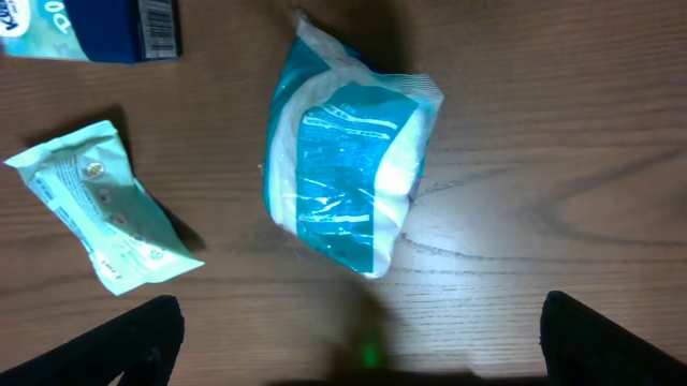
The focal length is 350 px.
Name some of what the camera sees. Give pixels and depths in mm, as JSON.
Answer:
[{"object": "pale green packet", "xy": [102, 209], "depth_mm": 236}]

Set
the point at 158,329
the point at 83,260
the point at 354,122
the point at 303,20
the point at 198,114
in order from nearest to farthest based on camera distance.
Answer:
the point at 158,329
the point at 354,122
the point at 303,20
the point at 198,114
the point at 83,260

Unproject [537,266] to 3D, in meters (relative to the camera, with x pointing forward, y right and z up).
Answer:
(0.265, 0.146, -0.056)

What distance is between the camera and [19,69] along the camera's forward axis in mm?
239

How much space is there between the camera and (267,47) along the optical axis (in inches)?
8.73

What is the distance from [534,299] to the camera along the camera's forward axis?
0.906ft

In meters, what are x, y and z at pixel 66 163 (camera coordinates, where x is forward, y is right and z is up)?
(0.230, -0.187, 0.020)

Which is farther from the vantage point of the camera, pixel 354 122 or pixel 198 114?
pixel 198 114

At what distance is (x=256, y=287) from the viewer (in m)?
0.29

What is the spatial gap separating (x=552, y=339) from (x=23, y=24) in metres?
0.27

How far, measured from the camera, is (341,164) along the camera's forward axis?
201mm

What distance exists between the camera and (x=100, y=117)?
248 millimetres

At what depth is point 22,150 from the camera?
26.2 cm

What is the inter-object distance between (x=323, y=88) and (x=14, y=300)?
0.36 m

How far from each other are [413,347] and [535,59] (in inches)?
9.57

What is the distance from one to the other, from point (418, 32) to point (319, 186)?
0.366ft

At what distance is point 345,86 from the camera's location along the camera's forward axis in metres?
0.17

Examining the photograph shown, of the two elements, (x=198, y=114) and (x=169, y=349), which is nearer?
(x=169, y=349)
